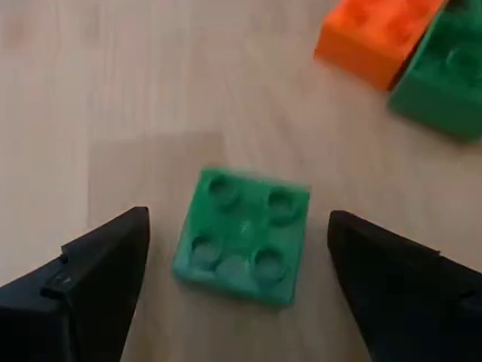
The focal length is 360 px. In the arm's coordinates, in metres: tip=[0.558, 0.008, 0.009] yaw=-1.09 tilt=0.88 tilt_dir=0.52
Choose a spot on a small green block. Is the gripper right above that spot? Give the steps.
Small green block: pixel (242, 237)
Going straight down, the gripper lands at: (243, 227)
Offset right in the image ≈ -0.001 m
Offset up in the image ≈ -0.005 m
Image right, in the arm's axes = (cos(yaw), sin(yaw)) = (cos(-1.09), sin(-1.09)) = (0.462, -0.887)
Image up, in the arm's axes = (-sin(yaw), cos(yaw)) = (0.887, 0.462)
Move = offset right · image right + offset up · image up = -0.001 · (0.462, -0.887) + (-0.005) · (0.887, 0.462) = (-0.005, -0.001) m
Goal = tip + move = (0.558, 0.008) + (-0.005, -0.001) = (0.553, 0.007) m
Length of the move = √((-0.005)² + (-0.001)²) = 0.005 m
Lined up (within 0.02 m)? 0.005 < 0.02, so yes
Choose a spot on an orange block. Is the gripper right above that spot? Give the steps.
Orange block: pixel (389, 16)
Going straight down, the gripper lands at: (243, 227)
Offset right in the image ≈ 0.054 m
Offset up in the image ≈ 0.070 m
Image right, in the arm's axes = (cos(yaw), sin(yaw)) = (cos(-1.09), sin(-1.09)) = (0.462, -0.887)
Image up, in the arm's axes = (-sin(yaw), cos(yaw)) = (0.887, 0.462)
Move = offset right · image right + offset up · image up = 0.054 · (0.462, -0.887) + 0.070 · (0.887, 0.462) = (0.087, -0.016) m
Goal = tip + move = (0.558, 0.008) + (0.087, -0.016) = (0.645, -0.008) m
Length of the move = √(0.087² + (-0.016)²) = 0.088 m
Lined up (within 0.02 m)? 0.088 ≥ 0.02, so no
